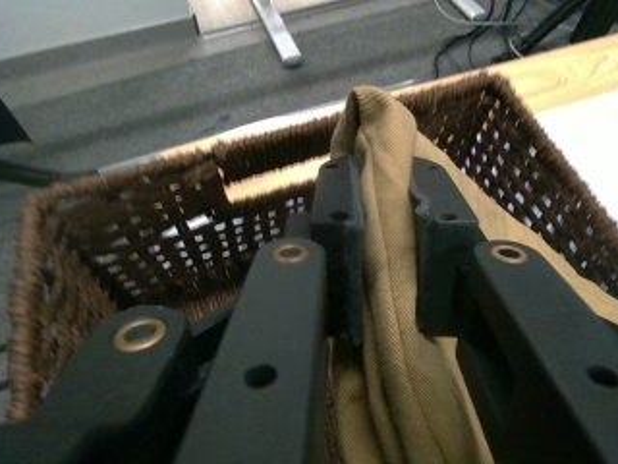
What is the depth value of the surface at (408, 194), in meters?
In camera coordinates, the surface at (408, 194) has a depth of 0.10 m.
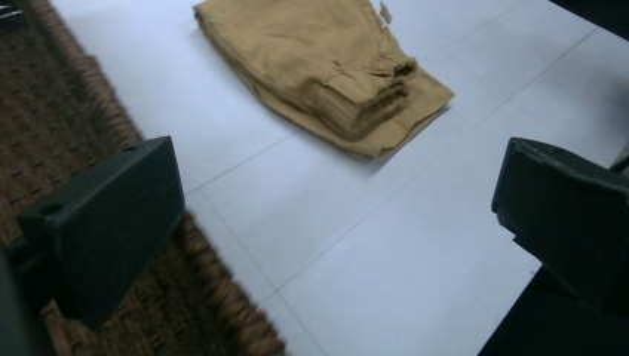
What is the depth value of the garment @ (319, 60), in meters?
In camera coordinates, the garment @ (319, 60) has a depth of 0.27 m.
